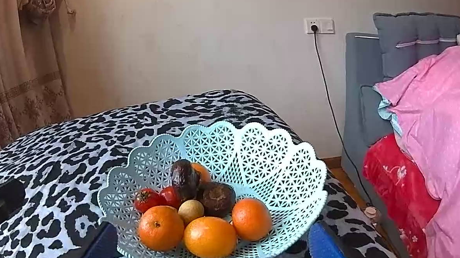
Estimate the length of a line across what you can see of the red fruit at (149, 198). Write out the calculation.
True span ≈ 2.8 cm
Endpoints: (134, 204), (160, 194)
Span in the image = √((160 - 134)² + (204 - 194)²) = 28 px
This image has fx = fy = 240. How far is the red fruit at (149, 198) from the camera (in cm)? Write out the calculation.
Distance = focal length × true span / span in the image = 240 × 2.8 / 28 = 24.0 cm
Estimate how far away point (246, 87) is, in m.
1.259
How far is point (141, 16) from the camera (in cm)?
108.6
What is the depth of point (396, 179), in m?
0.813
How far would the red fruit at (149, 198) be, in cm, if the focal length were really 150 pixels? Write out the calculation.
Distance = focal length × true span / span in the image = 150 × 2.8 / 28 = 15.0 cm
